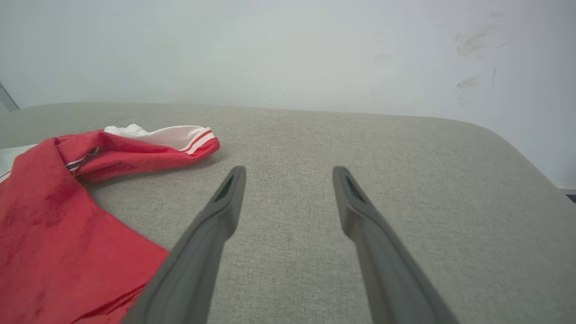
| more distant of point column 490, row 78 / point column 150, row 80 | Point column 150, row 80 |
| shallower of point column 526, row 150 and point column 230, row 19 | Point column 230, row 19 |
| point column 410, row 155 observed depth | 30.2 centimetres |
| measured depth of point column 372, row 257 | 6.8 centimetres |
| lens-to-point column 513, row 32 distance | 43.1 centimetres |
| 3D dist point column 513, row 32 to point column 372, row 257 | 65.1 centimetres |
